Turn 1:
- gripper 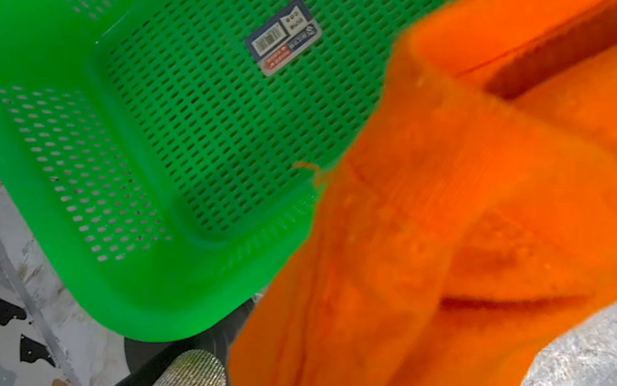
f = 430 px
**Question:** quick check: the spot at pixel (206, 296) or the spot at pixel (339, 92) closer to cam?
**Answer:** spot at pixel (206, 296)

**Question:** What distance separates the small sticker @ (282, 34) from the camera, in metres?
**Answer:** 0.333

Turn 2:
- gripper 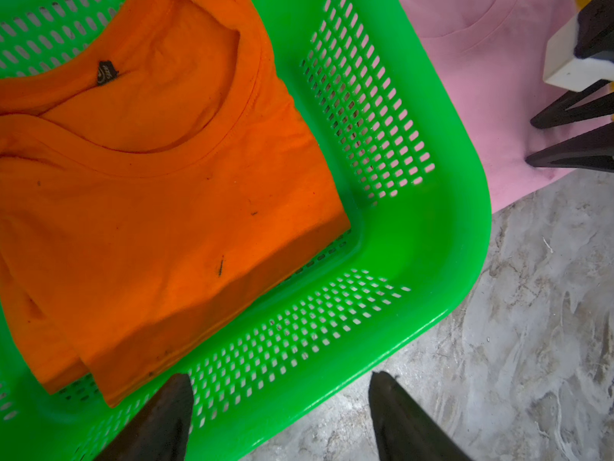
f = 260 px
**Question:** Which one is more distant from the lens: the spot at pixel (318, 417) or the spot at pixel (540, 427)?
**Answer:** spot at pixel (540, 427)

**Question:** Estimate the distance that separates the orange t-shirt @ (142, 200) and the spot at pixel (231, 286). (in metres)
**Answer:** 0.091

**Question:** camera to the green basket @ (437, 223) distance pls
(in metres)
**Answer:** 0.172

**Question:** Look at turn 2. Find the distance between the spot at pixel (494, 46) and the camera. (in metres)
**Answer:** 0.264

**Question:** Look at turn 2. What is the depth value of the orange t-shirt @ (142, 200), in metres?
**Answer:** 0.185

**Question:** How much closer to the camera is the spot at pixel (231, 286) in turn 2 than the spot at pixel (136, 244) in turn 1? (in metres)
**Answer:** 0.121

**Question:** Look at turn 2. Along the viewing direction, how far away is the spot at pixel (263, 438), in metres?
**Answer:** 0.126

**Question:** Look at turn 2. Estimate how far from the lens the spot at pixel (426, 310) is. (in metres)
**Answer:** 0.154

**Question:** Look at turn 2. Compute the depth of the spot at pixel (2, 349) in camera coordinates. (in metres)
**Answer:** 0.173

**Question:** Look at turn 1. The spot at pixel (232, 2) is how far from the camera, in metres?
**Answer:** 0.343

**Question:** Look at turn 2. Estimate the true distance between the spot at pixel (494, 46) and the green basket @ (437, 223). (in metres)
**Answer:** 0.204

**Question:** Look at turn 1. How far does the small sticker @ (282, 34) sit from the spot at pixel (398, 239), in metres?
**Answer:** 0.296

